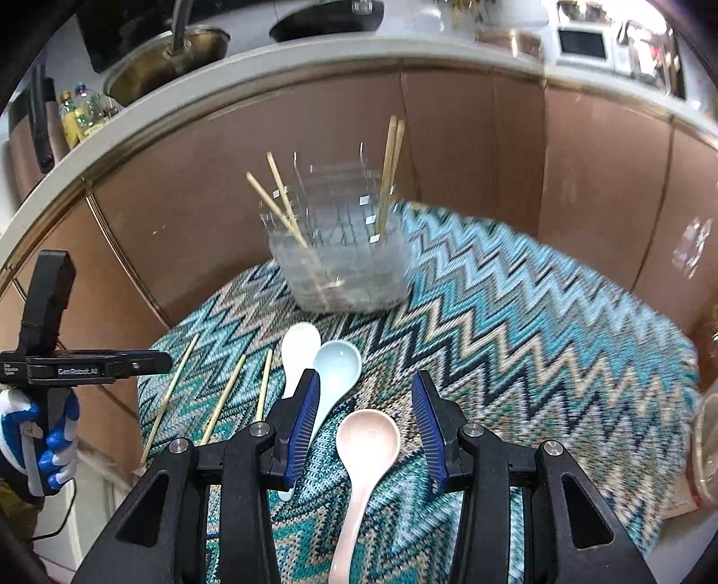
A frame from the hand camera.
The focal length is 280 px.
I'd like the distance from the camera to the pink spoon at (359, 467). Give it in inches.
7.0 inches

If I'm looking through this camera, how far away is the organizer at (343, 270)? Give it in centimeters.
26.8 centimeters

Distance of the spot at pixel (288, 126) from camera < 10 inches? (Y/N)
N

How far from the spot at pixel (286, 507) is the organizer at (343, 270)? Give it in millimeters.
219 millimeters

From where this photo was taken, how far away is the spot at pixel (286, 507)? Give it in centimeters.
16.5 centimeters

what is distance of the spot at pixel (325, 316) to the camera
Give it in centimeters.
31.7 centimeters

